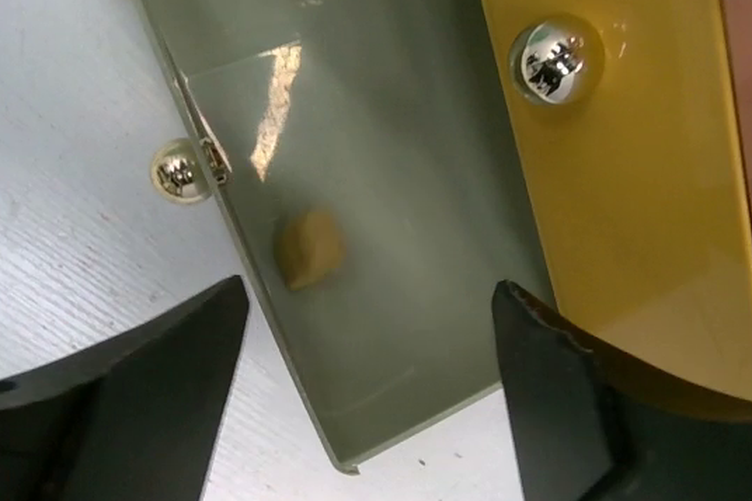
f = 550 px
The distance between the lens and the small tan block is 23.8cm.
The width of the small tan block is 3.0cm.
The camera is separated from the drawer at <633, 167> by 14.2cm.
